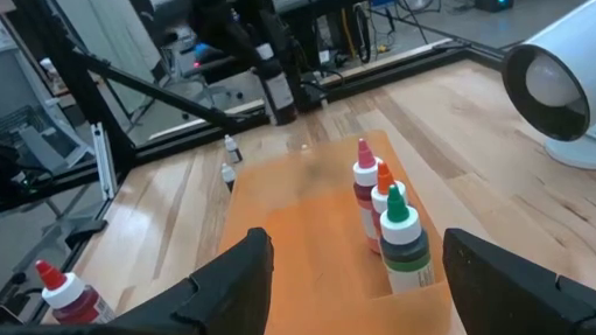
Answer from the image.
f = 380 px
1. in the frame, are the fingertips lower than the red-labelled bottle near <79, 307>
No.
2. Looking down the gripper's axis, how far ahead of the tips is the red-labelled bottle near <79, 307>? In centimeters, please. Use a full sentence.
To be level with the red-labelled bottle near <79, 307>, the gripper must still advance 15.9 centimeters.
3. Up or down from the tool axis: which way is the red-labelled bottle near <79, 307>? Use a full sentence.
In the gripper's frame, the vertical direction toward the red-labelled bottle near <79, 307> is down.
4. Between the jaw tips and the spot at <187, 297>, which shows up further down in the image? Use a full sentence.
The spot at <187, 297> is further down in the image.
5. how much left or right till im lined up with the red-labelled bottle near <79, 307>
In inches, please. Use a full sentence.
The side-to-side move that centers the gripper on the red-labelled bottle near <79, 307> is 8.4 inches left.
